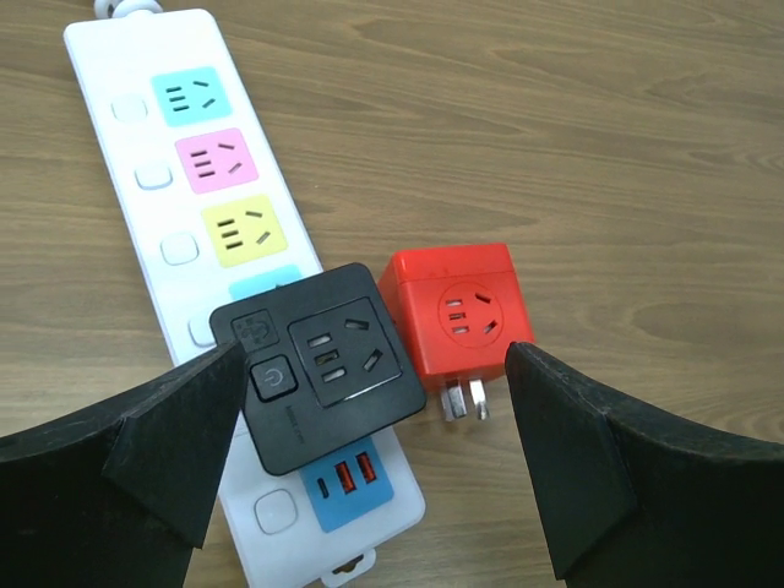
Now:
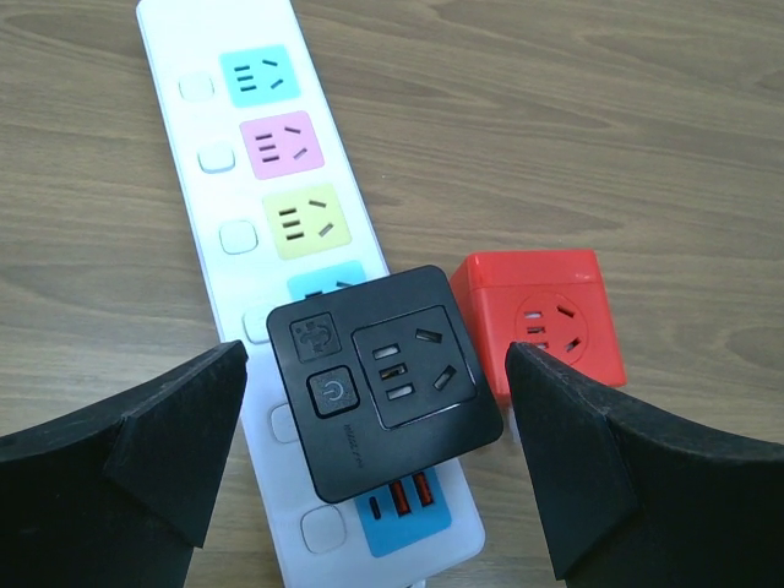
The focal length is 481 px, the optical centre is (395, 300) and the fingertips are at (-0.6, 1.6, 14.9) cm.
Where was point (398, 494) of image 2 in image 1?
[344, 474]
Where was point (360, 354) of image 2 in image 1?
[296, 344]
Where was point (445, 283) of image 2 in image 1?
[369, 277]
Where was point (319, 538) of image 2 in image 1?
[272, 519]
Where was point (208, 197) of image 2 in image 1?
[148, 212]
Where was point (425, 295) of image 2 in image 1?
[352, 289]
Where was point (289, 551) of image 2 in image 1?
[245, 534]
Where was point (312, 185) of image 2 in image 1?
[248, 197]
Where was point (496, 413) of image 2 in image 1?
[420, 389]
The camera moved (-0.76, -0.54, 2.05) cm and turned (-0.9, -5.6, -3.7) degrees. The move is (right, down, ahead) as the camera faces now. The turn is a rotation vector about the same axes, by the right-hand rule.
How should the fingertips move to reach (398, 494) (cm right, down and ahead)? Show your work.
Same point in image 1: (344, 474)
Lens distortion: small
Corrected for the turn = (344, 474) rotated by (0.9, 5.6, 3.7) degrees = (381, 462)
Shift in y = 462 - 494 = -32 px
Pixels from centre = 462 - 300 = 162 px
Depth = (focal length · move down - pixels from centre · move ahead) / shift = (481 · (-0.54) - 162 · 2.05) / (-32) = (-259.74 - 332.1) / (-32) = -591.84 / (-32) = 18.5 cm
Right of the camera = (x - centre x) · depth / focal length = (398 - 395) · 18.5 / 481 = 0.1 cm
Down from the camera = (y - centre y) · depth / focal length = (494 - 300) · 18.5 / 481 = 7.5 cm
Offset = (right, down, depth) - fingertips = (0.1, 7.5, 18.5) - (-0.6, 1.6, 14.9) = (0.7, 5.9, 3.6) cm
Would closing now pinch that exact spot? no
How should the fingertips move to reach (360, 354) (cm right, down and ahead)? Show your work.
Same point in image 1: (296, 344)
Lens distortion: small
Corrected for the turn = (296, 344) rotated by (0.9, 5.6, 3.7) degrees = (342, 331)
Shift in y = 331 - 354 = -23 px
Pixels from centre = 331 - 300 = 31 px
Depth = (focal length · move down - pixels from centre · move ahead) / shift = (481 · (-0.54) - 31 · 2.05) / (-23) = (-259.74 - 63.55) / (-23) = -323.29 / (-23) = 14.1 cm
Right of the camera = (x - centre x) · depth / focal length = (360 - 395) · 14.1 / 481 = -1.0 cm
Down from the camera = (y - centre y) · depth / focal length = (354 - 300) · 14.1 / 481 = 1.6 cm
Offset = (right, down, depth) - fingertips = (-1.0, 1.6, 14.1) - (-0.6, 1.6, 14.9) = (-0.4, 0.0, -0.8) cm
Would closing now pinch that exact spot? yes
